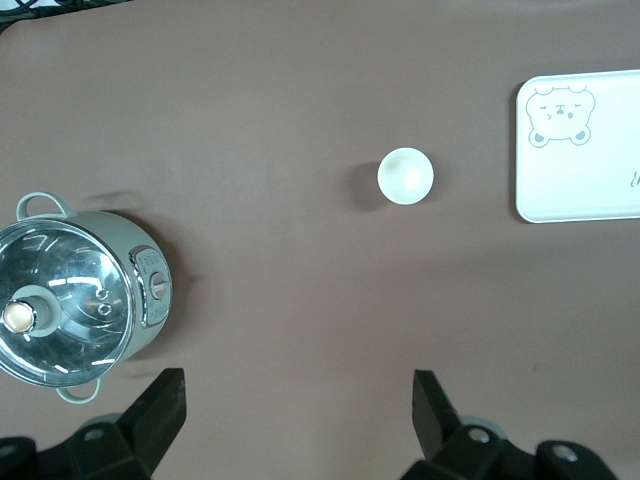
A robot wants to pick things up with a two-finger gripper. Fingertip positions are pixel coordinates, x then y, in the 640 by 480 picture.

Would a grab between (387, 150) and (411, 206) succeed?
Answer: Yes

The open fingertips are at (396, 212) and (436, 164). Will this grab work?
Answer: Yes

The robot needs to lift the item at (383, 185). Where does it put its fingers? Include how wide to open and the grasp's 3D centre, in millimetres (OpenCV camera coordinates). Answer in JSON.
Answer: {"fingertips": [[394, 147], [410, 206]], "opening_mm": 90, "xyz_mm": [116, -98, 568]}

